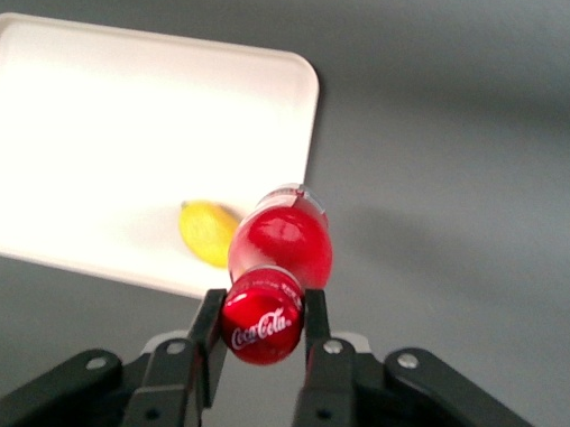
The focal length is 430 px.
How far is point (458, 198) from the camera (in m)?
0.44
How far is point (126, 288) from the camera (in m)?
0.47
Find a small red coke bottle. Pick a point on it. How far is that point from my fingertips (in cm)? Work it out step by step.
Where the fingertips would meet: pixel (259, 313), depth ≈ 15.5 cm
Small red coke bottle: pixel (279, 249), depth ≈ 18.0 cm
Forward = object depth − fingertip depth = 18.0 − 15.5 = 2.5 cm
Right of the fingertips ≈ 0.7 cm
Down from the fingertips ≈ -1.8 cm
Total distance = √(forward² + right² + down²) = √(2.5² + 0.7² + (-1.8)²) = 3.2 cm
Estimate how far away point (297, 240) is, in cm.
18.4
